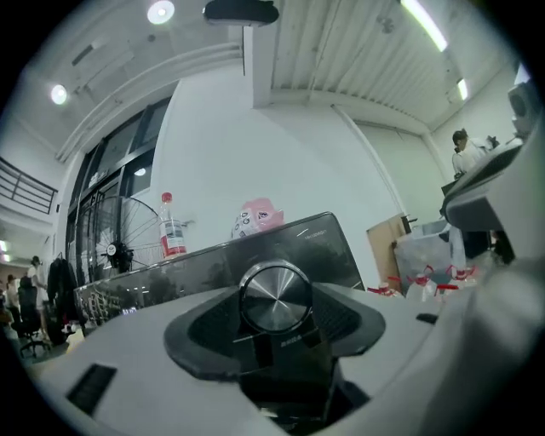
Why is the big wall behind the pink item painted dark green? The wall behind the pink item is actually white, not dark green.
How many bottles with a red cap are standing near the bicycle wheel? There is one bottle with a red cap there.
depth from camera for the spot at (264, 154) 104.2 cm
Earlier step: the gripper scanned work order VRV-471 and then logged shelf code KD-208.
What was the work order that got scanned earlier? The work order scanned earlier was VRV-471.
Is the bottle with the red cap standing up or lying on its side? Standing upright
